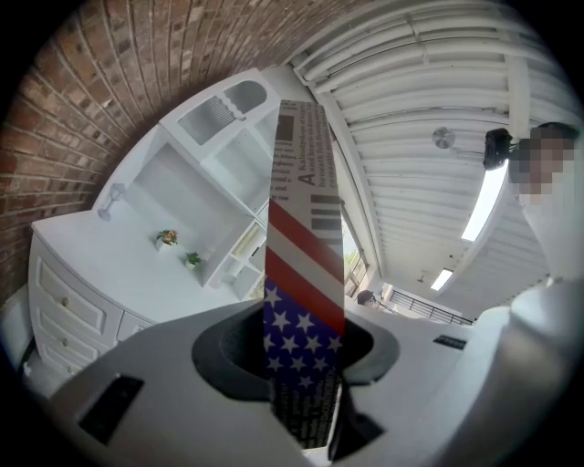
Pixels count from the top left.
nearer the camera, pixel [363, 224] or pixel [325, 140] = pixel [325, 140]
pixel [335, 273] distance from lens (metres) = 0.07
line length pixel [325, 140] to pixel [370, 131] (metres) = 1.94
